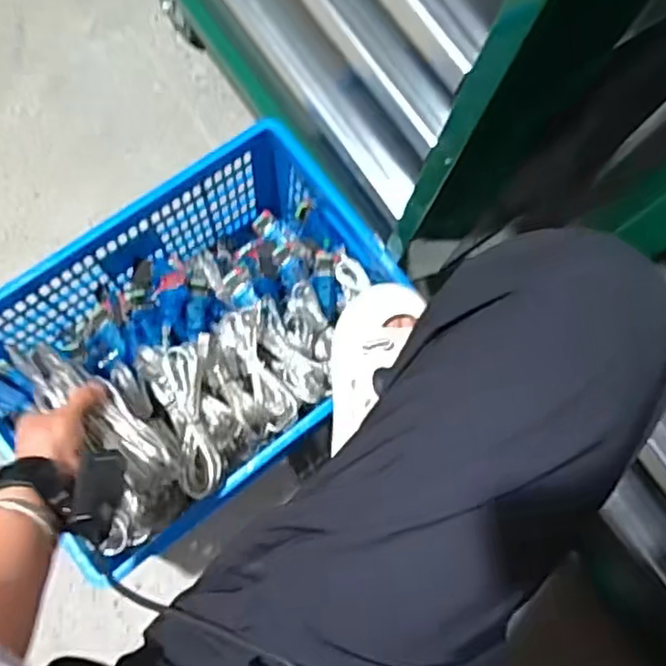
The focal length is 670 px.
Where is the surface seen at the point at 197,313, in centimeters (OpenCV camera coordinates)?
(-16.1, -2.3, 79.8)

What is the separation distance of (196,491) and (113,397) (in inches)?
5.43

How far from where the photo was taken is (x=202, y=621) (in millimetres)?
408

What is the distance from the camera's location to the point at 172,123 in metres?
1.120

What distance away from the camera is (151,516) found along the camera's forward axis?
76.7cm

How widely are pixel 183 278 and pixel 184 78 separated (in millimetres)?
489

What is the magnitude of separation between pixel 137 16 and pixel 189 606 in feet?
3.455

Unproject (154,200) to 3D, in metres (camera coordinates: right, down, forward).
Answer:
(-0.216, -0.160, 0.814)

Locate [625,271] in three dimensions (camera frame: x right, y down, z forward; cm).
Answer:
(16.0, -3.4, 36.8)

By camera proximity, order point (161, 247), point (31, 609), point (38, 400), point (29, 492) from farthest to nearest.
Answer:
point (161, 247), point (38, 400), point (29, 492), point (31, 609)

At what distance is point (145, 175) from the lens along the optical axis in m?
1.111

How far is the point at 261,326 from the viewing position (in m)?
0.806

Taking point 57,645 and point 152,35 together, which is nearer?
point 57,645

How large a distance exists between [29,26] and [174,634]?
1.082 m

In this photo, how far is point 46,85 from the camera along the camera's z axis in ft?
3.646

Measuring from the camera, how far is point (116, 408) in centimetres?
65.2

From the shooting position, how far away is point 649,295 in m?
0.367

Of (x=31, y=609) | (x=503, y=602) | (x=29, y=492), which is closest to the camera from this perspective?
(x=503, y=602)

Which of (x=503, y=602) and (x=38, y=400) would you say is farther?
(x=38, y=400)

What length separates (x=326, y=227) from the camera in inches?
35.18

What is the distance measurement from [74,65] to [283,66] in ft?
1.703

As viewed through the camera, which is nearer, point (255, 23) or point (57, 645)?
point (255, 23)

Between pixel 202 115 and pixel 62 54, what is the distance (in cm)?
26.0
